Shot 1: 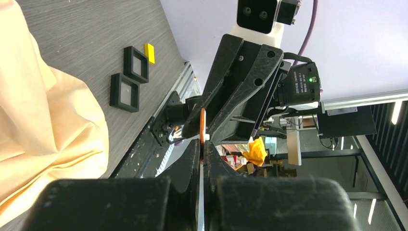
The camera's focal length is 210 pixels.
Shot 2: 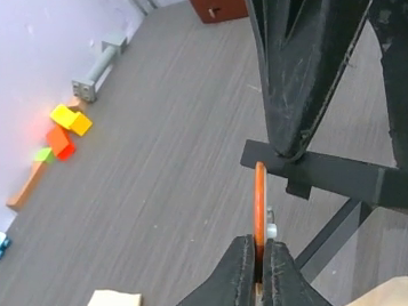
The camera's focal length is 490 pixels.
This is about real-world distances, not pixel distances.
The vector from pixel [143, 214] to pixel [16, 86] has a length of 31.8 cm.
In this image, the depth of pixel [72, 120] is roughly 73.2 cm.
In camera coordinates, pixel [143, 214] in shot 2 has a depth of 53.3 cm.
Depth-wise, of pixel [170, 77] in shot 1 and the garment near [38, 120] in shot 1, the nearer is the garment near [38, 120] in shot 1.
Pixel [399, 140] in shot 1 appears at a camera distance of 349.8 cm.
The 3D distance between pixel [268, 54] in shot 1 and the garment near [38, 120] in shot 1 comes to 23.2 cm.
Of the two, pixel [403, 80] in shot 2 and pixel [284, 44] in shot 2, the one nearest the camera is pixel [284, 44] in shot 2.
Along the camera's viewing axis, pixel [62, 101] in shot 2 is 78.3 cm out.
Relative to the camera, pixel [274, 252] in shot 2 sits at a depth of 12.4 cm.
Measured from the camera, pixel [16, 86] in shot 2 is 73.0 cm away.
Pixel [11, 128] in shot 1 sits 21.3 cm from the camera.
